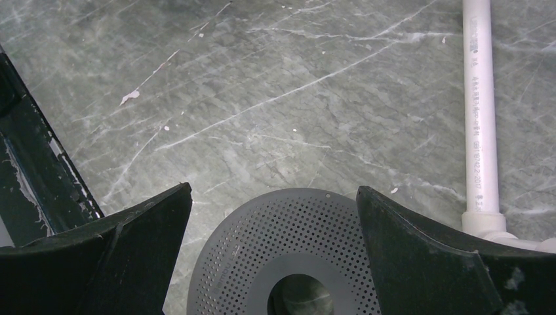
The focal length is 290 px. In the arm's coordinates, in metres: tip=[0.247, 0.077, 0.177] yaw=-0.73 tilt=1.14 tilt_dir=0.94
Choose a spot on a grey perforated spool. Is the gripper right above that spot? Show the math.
Grey perforated spool: at (296, 256)
Spot straight below the gripper: (301, 208)
Gap right in the image: about -0.005 m
Gap up in the image: about -0.039 m
Image right, in the arm's axes = (cos(yaw), sin(yaw)) = (cos(-0.73), sin(-0.73)) = (0.745, -0.667)
Image up, in the arm's axes = (-sin(yaw), cos(yaw)) = (0.667, 0.745)
Move = gap right * image right + gap up * image up = -0.005 * (0.745, -0.667) + (-0.039) * (0.667, 0.745) = (-0.030, -0.026) m
Target = tip + move = (0.247, 0.077) + (-0.030, -0.026) = (0.217, 0.051) m
Length of the move = sqrt((-0.030)^2 + (-0.026)^2) = 0.040 m
Lined up (within 0.02 m)? 0.040 >= 0.02, so no
